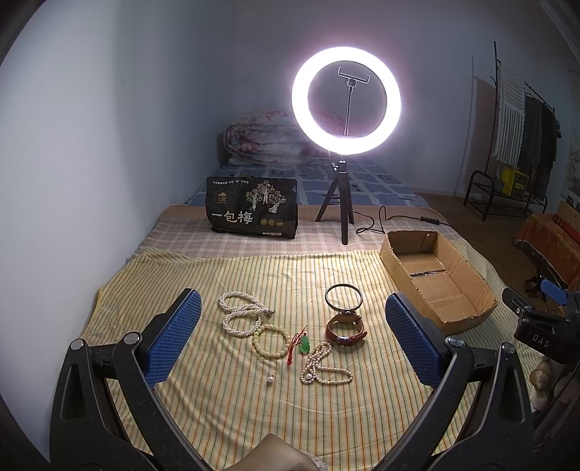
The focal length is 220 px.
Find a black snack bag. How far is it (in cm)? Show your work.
Position in the image: (246, 205)
Edge pixels: (249, 234), (253, 176)
Size in pixels = √((253 − 249)² + (234 − 176)²) = 58 px
Physical size ≈ 14.4 cm
Distance from the camera = focal length × physical size ÷ size in pixels = 220 × 14.4 ÷ 58 = 54.6 cm
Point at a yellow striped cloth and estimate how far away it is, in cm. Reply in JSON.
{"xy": [216, 393], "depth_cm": 22.7}
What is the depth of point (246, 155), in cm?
121.1
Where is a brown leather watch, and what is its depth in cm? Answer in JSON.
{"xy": [345, 316], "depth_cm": 33.3}
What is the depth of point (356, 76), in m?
0.392
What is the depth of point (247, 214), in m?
0.549
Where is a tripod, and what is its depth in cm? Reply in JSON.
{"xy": [341, 170], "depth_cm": 52.6}
